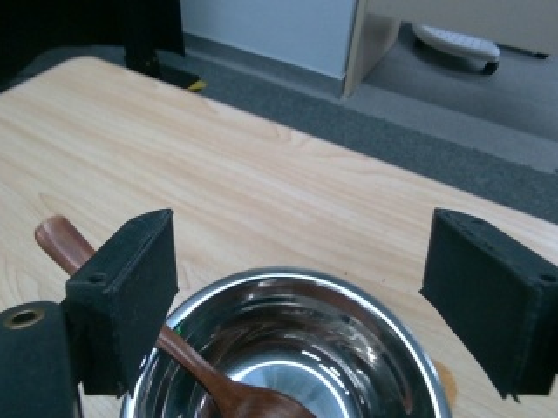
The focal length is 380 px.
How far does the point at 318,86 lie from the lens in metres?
1.513

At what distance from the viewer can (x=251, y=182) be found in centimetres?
31.5

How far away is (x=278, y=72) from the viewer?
5.130 feet

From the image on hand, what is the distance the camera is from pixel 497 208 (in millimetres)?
306

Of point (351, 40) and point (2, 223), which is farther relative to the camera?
point (351, 40)

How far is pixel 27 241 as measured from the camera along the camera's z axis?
26.7 centimetres

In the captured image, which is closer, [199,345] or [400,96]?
[199,345]

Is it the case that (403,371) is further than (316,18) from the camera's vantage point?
No

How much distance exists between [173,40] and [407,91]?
36.85 inches

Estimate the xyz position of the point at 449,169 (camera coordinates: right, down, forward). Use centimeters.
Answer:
(54.6, -12.7, 122.9)

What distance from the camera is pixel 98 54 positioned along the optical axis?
1.506 metres

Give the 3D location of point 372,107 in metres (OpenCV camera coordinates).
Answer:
(0.354, -0.389, 1.449)

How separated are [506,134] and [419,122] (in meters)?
0.305

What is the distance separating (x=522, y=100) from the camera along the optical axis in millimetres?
1514

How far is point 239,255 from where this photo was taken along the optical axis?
266 mm

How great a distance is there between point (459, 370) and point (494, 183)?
1139 mm

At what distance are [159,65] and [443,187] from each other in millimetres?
1556
